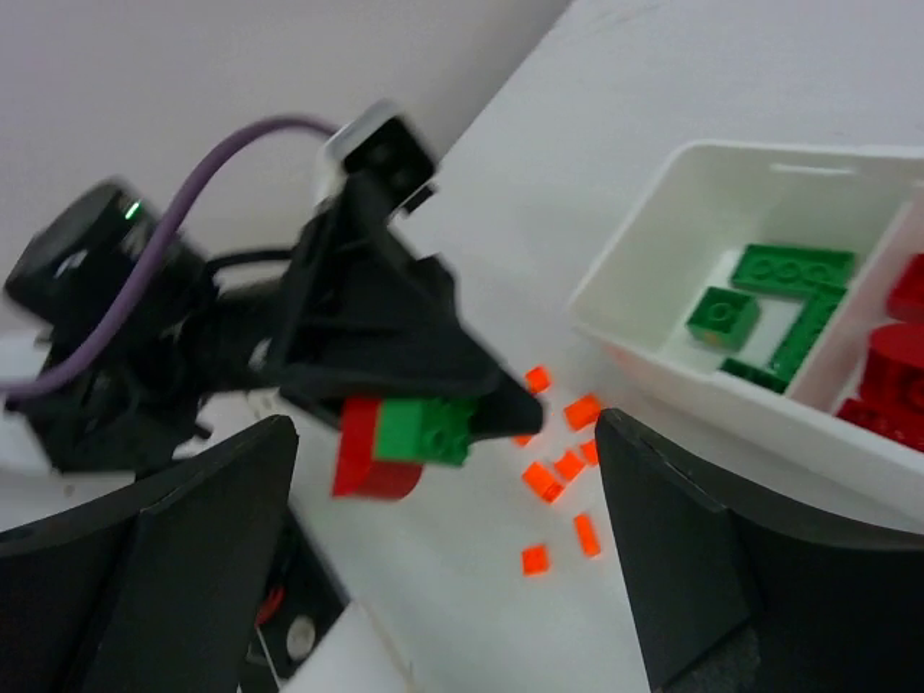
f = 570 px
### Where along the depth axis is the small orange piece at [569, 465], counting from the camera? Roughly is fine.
15 in

